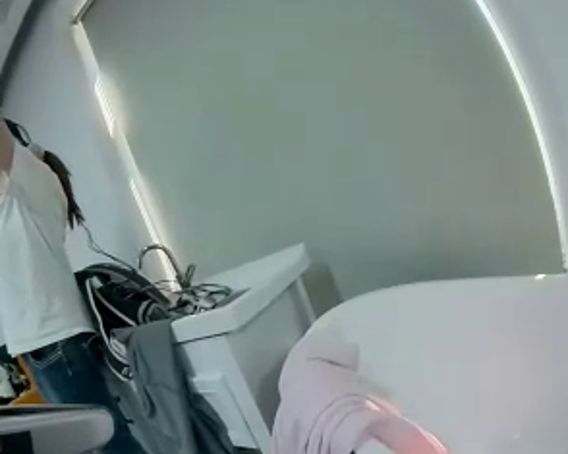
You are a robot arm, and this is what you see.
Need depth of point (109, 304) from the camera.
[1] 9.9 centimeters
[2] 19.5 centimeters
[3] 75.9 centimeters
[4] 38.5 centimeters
3
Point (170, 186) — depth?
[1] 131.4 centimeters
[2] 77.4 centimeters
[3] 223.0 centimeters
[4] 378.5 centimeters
1
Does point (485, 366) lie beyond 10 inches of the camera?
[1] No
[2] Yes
2
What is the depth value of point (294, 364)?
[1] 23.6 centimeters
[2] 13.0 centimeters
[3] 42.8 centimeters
3
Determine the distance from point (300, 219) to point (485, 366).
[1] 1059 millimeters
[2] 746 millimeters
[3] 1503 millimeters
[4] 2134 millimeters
2
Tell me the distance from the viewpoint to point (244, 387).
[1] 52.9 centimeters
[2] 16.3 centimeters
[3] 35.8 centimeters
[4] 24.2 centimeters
1
